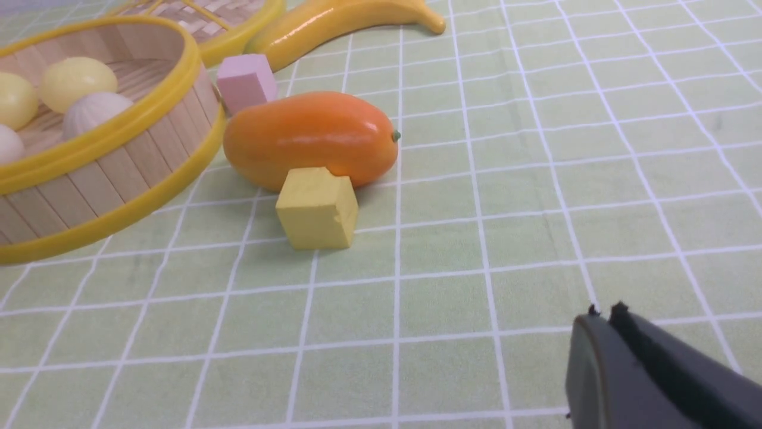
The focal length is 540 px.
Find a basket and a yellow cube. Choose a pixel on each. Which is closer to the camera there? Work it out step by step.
Basket: pixel (91, 182), depth ≈ 34.5 cm
Yellow cube: pixel (316, 206), depth ≈ 30.6 cm
Comparison: 30.6 < 34.5
Answer: yellow cube
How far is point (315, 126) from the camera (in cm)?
33.2
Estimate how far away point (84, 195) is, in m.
0.347
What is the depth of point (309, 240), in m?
0.324
